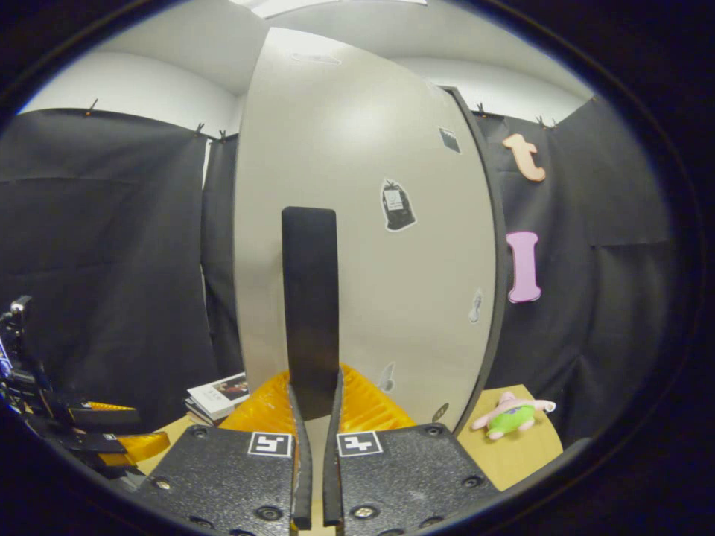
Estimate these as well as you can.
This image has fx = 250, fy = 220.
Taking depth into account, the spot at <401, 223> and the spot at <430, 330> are 123 millimeters apart.
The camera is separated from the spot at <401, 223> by 202 millimeters.
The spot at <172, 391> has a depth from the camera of 625 millimeters.
